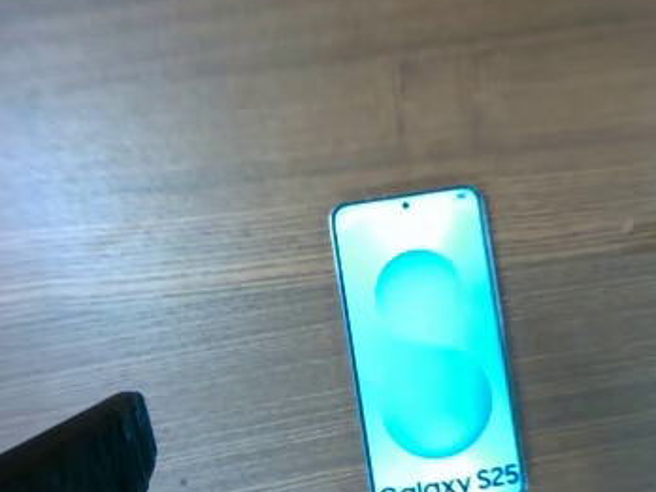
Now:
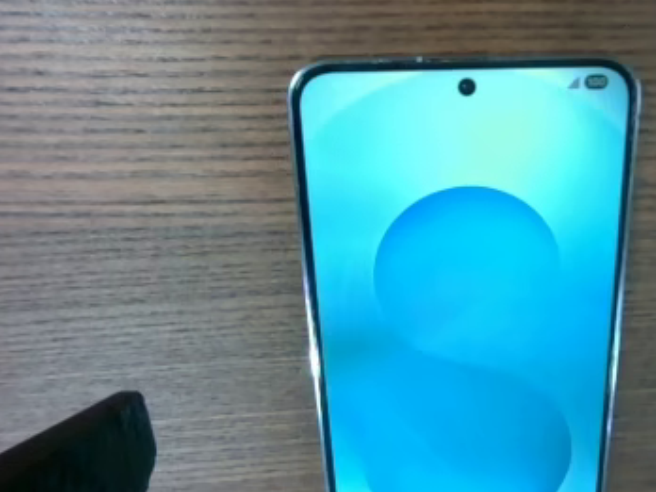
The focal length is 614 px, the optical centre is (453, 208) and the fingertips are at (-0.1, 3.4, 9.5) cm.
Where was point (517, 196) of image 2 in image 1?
[436, 253]
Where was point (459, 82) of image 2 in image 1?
[402, 203]
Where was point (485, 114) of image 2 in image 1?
[415, 216]
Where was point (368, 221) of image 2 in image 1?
[369, 273]
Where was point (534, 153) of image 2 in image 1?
[440, 231]
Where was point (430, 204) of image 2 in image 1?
[397, 261]
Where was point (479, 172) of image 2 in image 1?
[417, 243]
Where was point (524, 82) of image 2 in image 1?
[430, 200]
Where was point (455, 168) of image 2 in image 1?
[406, 242]
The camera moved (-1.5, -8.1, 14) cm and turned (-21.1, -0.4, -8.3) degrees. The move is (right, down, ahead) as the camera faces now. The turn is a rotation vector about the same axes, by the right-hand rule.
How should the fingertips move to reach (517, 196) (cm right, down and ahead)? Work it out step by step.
In image 1: (436, 253)
Lens distortion: small
Corrected for the turn = (436, 253) rotated by (21.1, 0.4, 8.3) degrees = (450, 19)
Disparity in y = 19 − 196 = -177 px
Pixels from centre = 19 − 208 = -189 px
Depth = (focal length × move down − pixels from centre × move ahead) / disparity = (614 × (-8.1) − (-189) × 14) / (-177) = (-4973.4 − (-2646)) / (-177) = -2327.4 / (-177) = 13.1 cm
Right of the camera = (x − centre x) × depth / focal length = (517 − 453) × 13.1 / 614 = 1.4 cm
Down from the camera = (y − centre y) × depth / focal length = (196 − 208) × 13.1 / 614 = -0.3 cm
Offset = (right, down, depth) − fingertips = (1.4, -0.3, 13.1) − (-0.1, 3.4, 9.5) = (1.5, -3.7, 3.6) cm
Would closing now pinch that exact spot? no
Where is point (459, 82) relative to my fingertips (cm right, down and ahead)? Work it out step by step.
In image 1: (402, 203)
Lens distortion: small
Corrected for the turn = (402, 203) rotated by (21.1, 0.4, 8.3) degrees = (421, -42)
Disparity in y = -42 − 82 = -124 px
Pixels from centre = -42 − 208 = -250 px
Depth = (focal length × move down − pixels from centre × move ahead) / disparity = (614 × (-8.1) − (-250) × 14) / (-124) = (-4973.4 − (-3500)) / (-124) = -1473.4 / (-124) = 11.9 cm
Right of the camera = (x − centre x) × depth / focal length = (459 − 453) × 11.9 / 614 = 0.1 cm
Down from the camera = (y − centre y) × depth / focal length = (82 − 208) × 11.9 / 614 = -2.4 cm
Offset = (right, down, depth) − fingertips = (0.1, -2.4, 11.9) − (-0.1, 3.4, 9.5) = (0.2, -5.8, 2.4) cm
Would closing now pinch that exact spot? no
